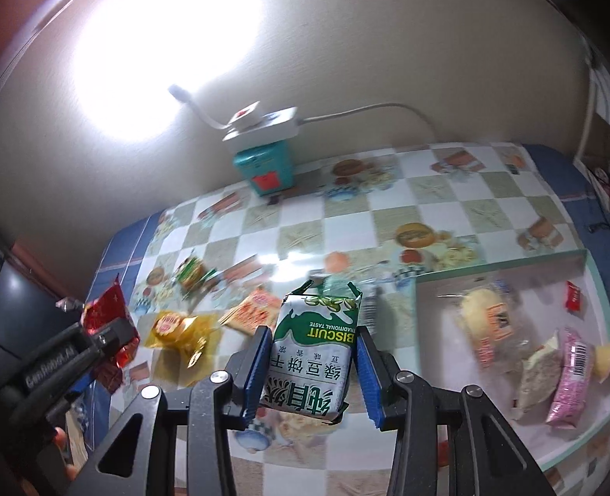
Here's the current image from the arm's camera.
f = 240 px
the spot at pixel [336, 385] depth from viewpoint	8.9 cm.
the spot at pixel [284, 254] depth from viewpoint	31.5 cm.
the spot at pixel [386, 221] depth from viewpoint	29.8 cm.
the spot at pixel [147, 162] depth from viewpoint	40.7 cm.
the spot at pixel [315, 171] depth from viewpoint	40.6 cm.
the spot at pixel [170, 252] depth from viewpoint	40.2 cm.
